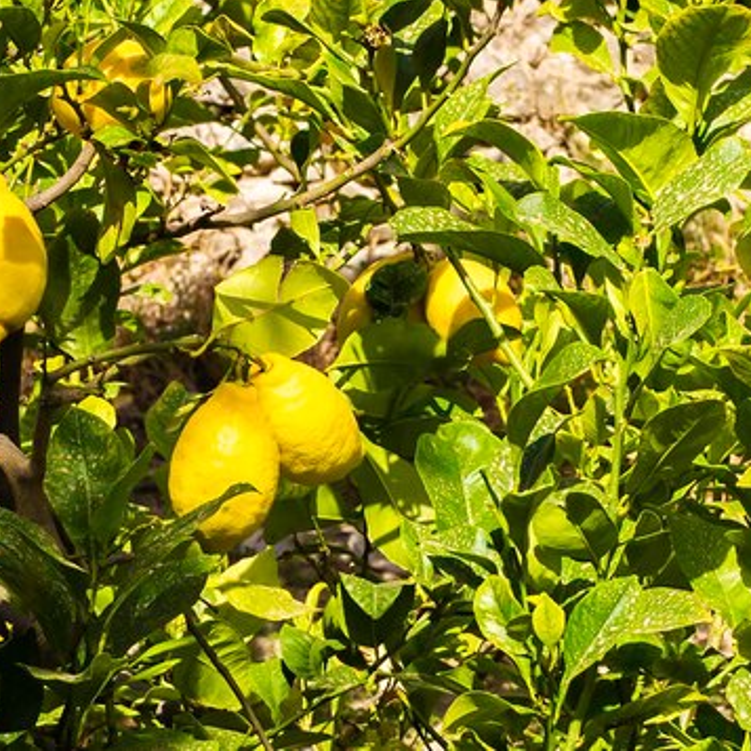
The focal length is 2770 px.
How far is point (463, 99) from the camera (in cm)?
169.9
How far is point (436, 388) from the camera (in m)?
1.820
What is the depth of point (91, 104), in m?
1.647
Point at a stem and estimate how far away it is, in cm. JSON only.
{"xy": [125, 356], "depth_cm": 162.6}
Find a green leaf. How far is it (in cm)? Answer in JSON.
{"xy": [463, 238], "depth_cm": 153.4}
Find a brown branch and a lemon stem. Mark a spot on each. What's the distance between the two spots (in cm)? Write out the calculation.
Brown branch: pixel (285, 203), depth ~ 170.5 cm
Lemon stem: pixel (491, 320), depth ~ 161.6 cm
Gap in the image plane ~ 14.4 cm
Depth gap = 170.5 - 161.6 = 8.9 cm
Total distance = sqrt(gap in the image plane**2 + depth gap**2) = sqrt(14.4**2 + 8.9**2) = 16.9 cm
